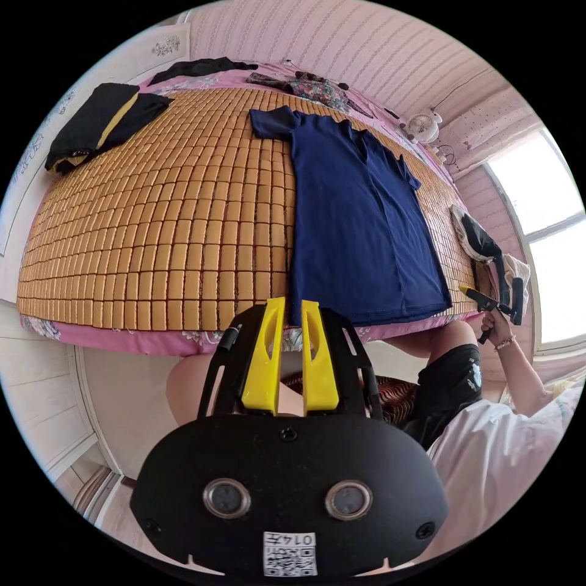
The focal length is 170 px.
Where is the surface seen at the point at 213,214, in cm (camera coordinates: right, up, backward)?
(-12.3, 12.6, -22.4)

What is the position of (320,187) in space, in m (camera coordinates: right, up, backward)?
(0.049, 0.219, -0.295)

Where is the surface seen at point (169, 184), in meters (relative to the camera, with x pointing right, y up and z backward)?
(-0.212, 0.191, -0.203)

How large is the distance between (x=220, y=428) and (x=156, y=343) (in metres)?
0.221

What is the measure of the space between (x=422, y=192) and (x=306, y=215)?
597mm

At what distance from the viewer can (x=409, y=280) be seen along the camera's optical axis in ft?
1.089

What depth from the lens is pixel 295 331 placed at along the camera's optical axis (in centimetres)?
24.6

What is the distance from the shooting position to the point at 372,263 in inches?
11.85

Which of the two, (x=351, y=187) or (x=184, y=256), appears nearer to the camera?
(x=184, y=256)

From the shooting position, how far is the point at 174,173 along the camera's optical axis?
207mm

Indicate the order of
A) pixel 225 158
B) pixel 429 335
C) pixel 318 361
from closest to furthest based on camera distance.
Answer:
pixel 318 361
pixel 225 158
pixel 429 335

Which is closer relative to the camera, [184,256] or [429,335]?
[184,256]

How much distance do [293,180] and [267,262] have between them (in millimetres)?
179

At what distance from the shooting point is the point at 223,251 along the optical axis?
0.725ft

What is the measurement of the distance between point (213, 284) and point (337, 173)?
0.349 meters

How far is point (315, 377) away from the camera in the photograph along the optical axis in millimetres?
70

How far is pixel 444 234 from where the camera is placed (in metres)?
0.480

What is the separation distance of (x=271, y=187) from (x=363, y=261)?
0.211 meters

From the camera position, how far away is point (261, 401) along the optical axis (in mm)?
60

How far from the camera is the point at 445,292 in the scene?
383 millimetres

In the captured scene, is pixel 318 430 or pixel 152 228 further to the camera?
pixel 152 228

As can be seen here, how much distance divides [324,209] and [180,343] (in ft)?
1.047

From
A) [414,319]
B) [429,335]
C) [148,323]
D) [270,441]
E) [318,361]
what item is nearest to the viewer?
[270,441]
